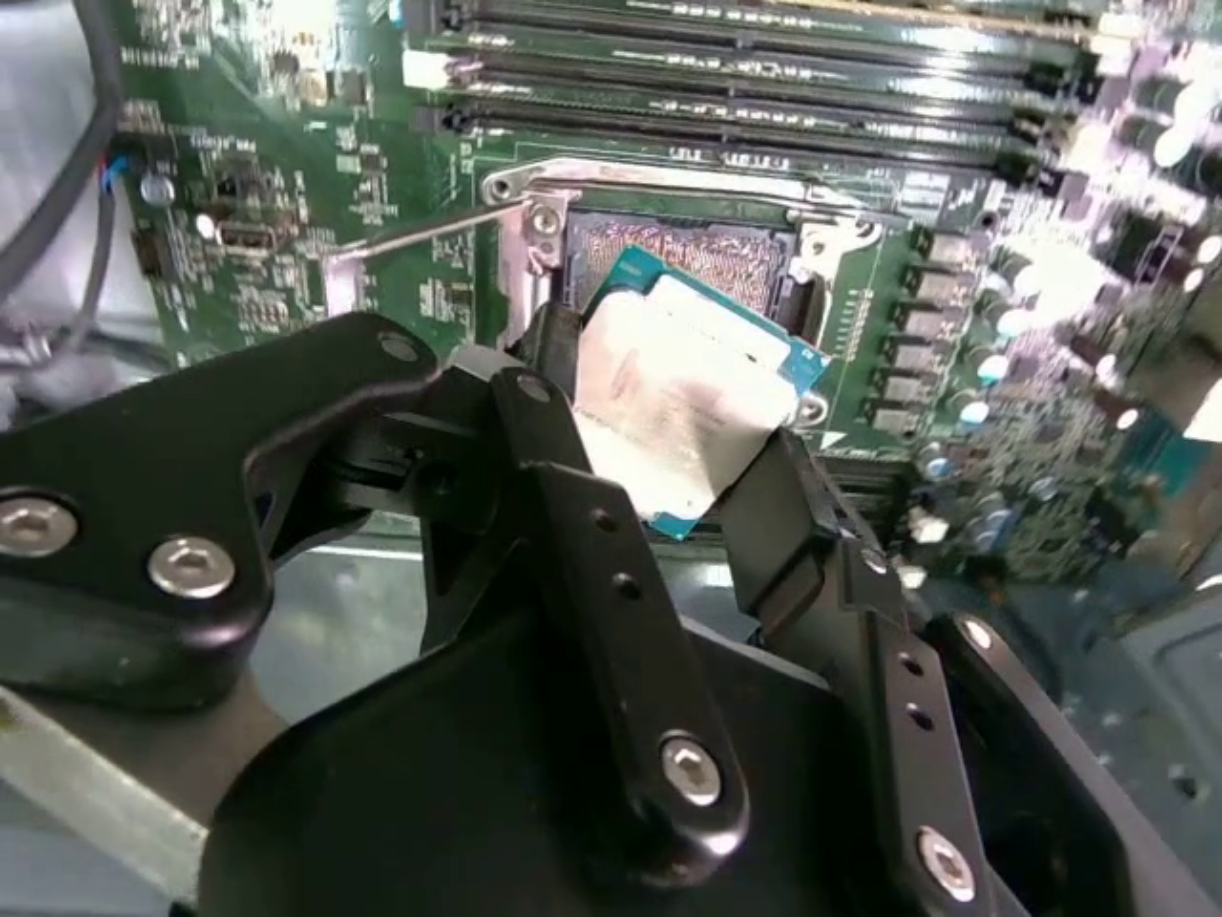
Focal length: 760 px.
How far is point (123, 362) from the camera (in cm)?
23.8
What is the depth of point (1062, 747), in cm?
9.5
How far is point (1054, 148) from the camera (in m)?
0.17
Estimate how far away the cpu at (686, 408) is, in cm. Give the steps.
Actual size ≈ 4.4 cm
Endpoints: (577, 340), (756, 452)
Size in the image = √((756 - 577)² + (452 - 340)²) = 211 px
Depth = focal length × actual size / size in the image = 760 × 4.4 / 211 = 15.8 cm
